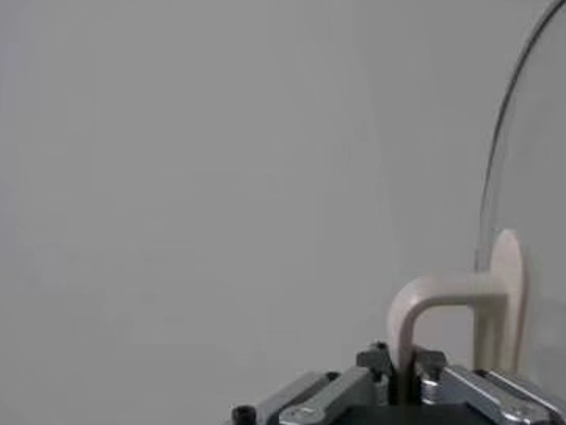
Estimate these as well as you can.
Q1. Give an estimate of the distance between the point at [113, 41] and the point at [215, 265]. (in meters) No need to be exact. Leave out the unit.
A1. 0.30

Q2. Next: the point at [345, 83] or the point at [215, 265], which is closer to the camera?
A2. point at [345, 83]

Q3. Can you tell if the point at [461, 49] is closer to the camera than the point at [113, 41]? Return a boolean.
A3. true

